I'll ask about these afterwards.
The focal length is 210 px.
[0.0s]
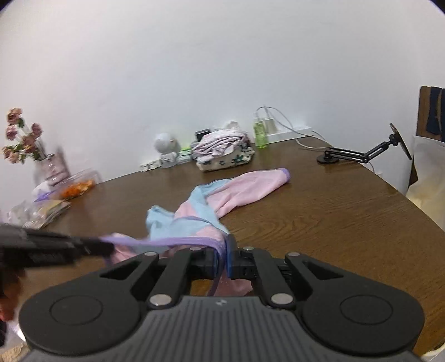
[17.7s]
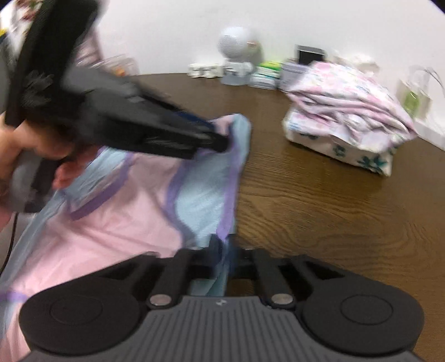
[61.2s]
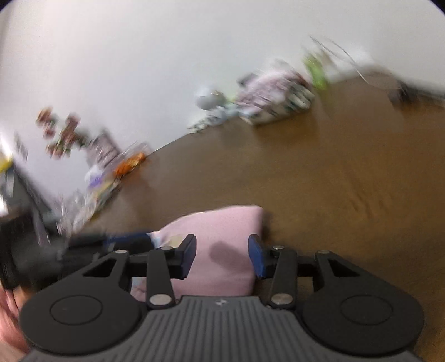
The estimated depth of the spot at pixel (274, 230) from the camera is 21.1 cm.
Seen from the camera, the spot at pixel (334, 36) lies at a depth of 42.5 cm.
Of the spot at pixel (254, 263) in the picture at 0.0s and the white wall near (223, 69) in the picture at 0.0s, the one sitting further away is the white wall near (223, 69) in the picture at 0.0s.
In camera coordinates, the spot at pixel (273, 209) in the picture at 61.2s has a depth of 23.7 cm.
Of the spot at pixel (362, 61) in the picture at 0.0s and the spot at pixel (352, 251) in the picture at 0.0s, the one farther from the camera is the spot at pixel (362, 61) in the picture at 0.0s.
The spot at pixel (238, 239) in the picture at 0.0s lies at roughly 29.4 cm from the camera.
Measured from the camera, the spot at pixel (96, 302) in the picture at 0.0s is 4.9 cm away.
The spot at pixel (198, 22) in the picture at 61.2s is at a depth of 52.4 cm.
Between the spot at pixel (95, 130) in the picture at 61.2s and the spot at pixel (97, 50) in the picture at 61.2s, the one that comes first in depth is the spot at pixel (97, 50) in the picture at 61.2s.
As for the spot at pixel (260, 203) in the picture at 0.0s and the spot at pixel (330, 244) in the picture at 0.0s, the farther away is the spot at pixel (260, 203) in the picture at 0.0s.
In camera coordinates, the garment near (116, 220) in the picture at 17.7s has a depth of 20.3 cm.
